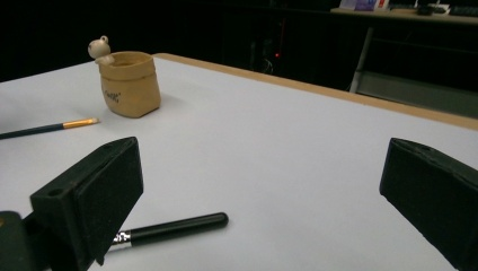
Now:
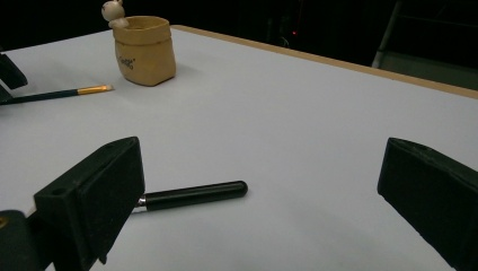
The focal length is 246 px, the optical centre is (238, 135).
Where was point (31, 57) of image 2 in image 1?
[15, 90]
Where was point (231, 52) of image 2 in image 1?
[214, 81]
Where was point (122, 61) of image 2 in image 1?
[108, 95]
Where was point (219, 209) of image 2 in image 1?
[202, 241]
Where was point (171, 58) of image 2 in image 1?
[156, 90]
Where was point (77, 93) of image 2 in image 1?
[62, 127]
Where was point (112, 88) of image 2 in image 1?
[98, 121]
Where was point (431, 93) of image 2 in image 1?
[399, 116]
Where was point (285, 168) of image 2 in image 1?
[265, 197]
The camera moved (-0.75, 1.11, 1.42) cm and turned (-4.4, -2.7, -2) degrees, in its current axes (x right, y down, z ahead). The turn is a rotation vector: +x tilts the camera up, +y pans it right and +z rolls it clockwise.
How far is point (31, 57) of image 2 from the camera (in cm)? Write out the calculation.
In image 1: (15, 90)
Lens distortion: small
Without the rotation = (15, 90) rotated by (4.4, 2.7, 2) degrees = (34, 65)
Parallax in y = 65 - 57 = 8 px, too small to triangulate
Estimated depth: about 42.7 cm
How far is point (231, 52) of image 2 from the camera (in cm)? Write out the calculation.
In image 1: (214, 81)
Lens distortion: small
Without the rotation = (214, 81) rotated by (4.4, 2.7, 2) degrees = (228, 60)
Parallax in y = 60 - 52 = 8 px, too small to triangulate
Estimated depth: about 45.8 cm
